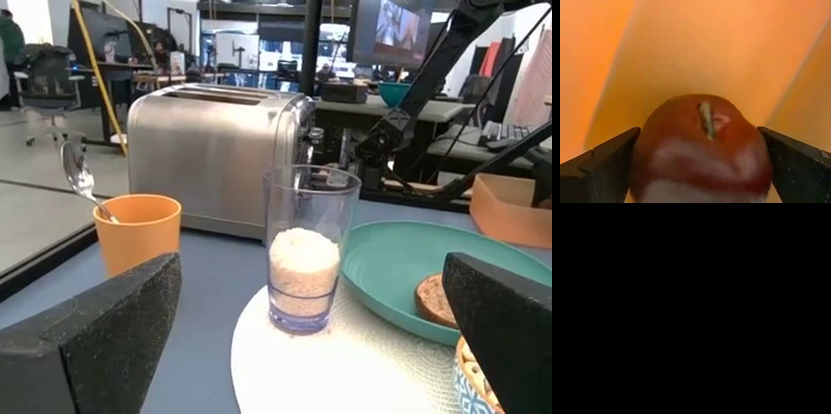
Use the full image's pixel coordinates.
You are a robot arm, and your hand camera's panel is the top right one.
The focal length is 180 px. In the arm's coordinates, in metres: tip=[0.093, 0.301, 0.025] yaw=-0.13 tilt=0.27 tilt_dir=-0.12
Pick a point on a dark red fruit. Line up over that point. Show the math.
Dark red fruit: pixel (702, 149)
Spot straight below the gripper: (697, 133)
Gap right in the picture ~ -0.011 m (measured in the arm's xy plane; from this camera angle, the point appears right of the landing spot)
Gap up in the picture ~ 0.014 m (measured in the arm's xy plane; from this camera angle, the point appears below the landing spot)
Picture right, in the arm's axes = (cos(yaw), sin(yaw)) = (cos(-0.13), sin(-0.13)) = (0.992, -0.130)
Picture up, in the arm's axes = (-sin(yaw), cos(yaw)) = (0.130, 0.992)
Move = gap right * picture right + gap up * picture up = -0.011 * (0.992, -0.130) + 0.014 * (0.130, 0.992) = (-0.009, 0.015) m
Goal = tip + move = (0.093, 0.301) + (-0.009, 0.015) = (0.084, 0.316) m
Length of the move = sqrt((-0.009)**2 + 0.015**2) = 0.017 m
Already lined up (within 0.02 m)? 0.017 < 0.02, so yes
